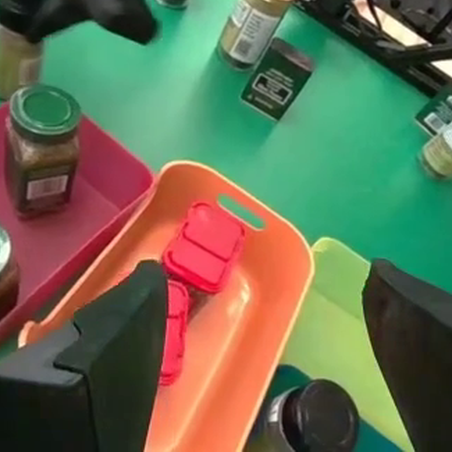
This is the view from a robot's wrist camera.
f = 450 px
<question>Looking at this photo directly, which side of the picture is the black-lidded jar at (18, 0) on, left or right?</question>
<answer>Left</answer>
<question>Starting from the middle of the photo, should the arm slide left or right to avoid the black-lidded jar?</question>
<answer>Right</answer>
